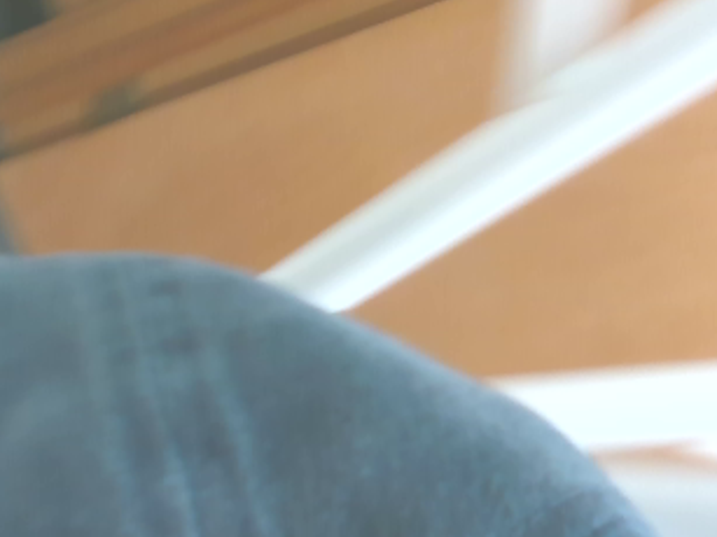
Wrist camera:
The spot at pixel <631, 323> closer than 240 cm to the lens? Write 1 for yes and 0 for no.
1
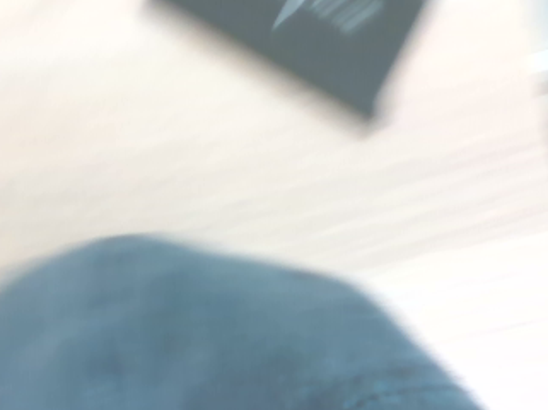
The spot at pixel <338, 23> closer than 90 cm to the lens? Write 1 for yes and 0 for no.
1
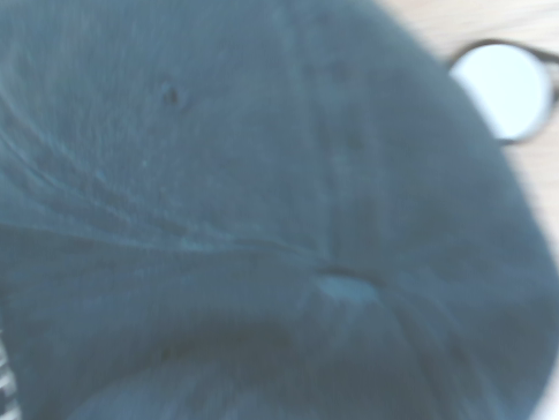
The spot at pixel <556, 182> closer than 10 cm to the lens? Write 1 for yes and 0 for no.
0
